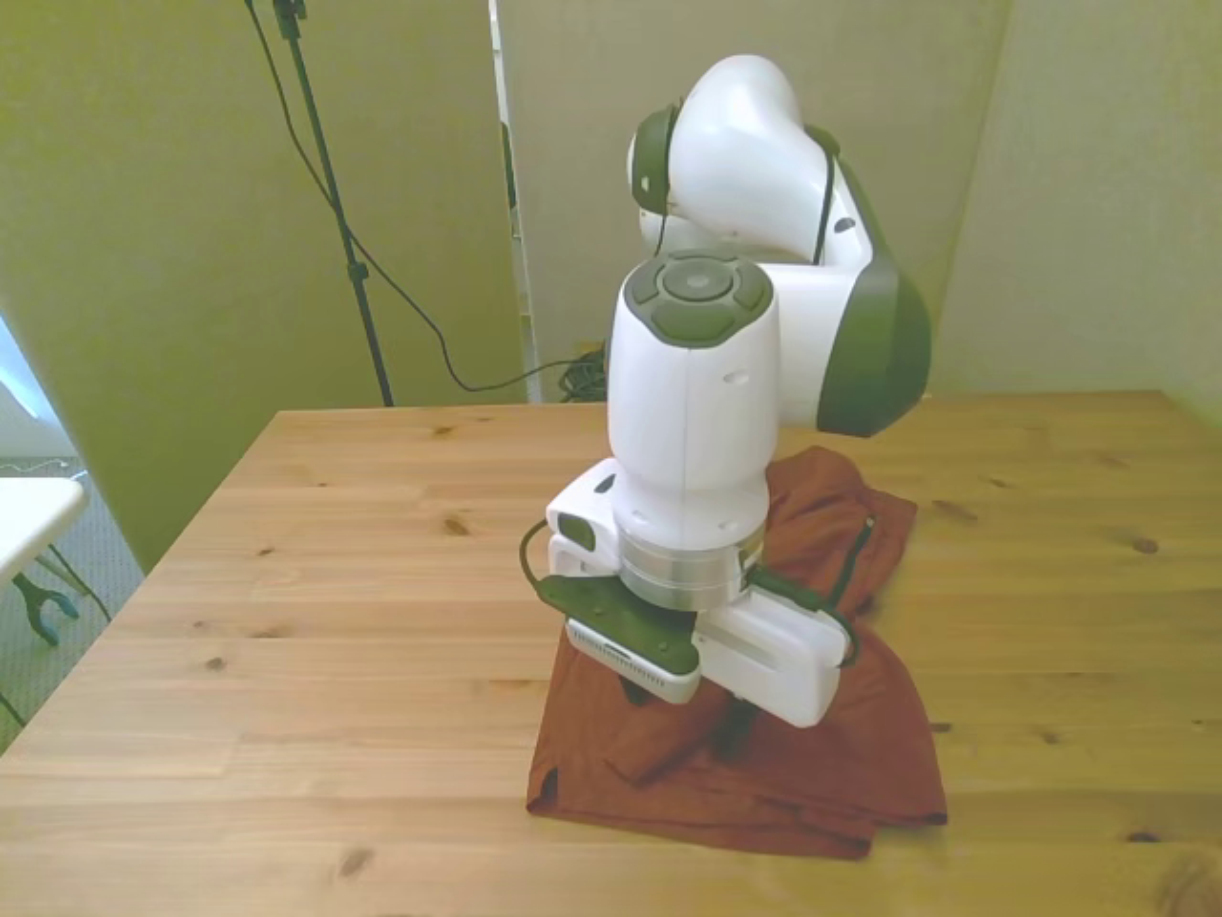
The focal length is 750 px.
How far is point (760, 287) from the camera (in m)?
0.345
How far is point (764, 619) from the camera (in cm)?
41.3
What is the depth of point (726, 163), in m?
0.560
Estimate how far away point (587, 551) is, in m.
0.467
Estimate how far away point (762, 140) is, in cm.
55.3
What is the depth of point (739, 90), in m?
0.591
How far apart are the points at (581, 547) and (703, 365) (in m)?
0.177
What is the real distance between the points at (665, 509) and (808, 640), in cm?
10.8
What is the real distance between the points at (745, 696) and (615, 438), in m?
0.187
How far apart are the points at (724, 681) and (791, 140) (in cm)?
38.9
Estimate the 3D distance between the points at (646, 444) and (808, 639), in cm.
14.3
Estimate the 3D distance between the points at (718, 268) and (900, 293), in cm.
11.9
